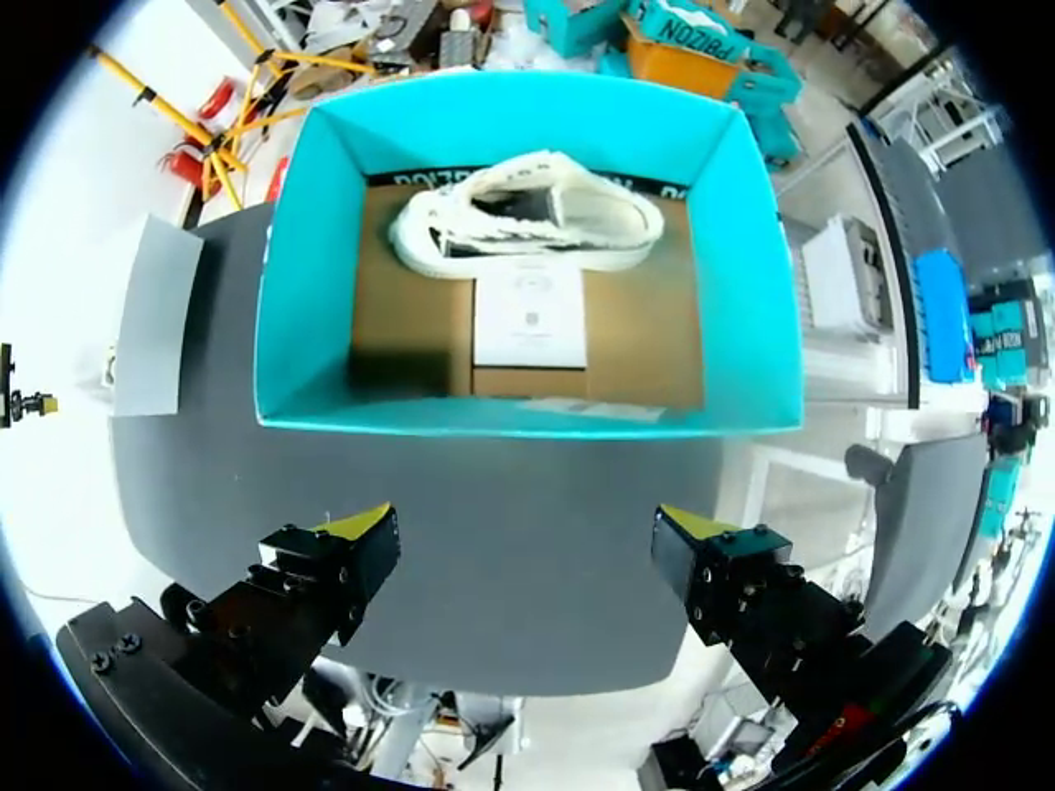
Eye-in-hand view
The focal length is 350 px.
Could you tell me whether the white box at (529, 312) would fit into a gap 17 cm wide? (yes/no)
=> yes
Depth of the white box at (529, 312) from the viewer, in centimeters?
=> about 35.3 cm
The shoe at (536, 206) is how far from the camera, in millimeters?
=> about 279 mm
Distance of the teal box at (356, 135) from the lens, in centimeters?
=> about 24.9 cm
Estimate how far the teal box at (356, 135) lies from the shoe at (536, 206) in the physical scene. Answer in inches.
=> about 8.1 in
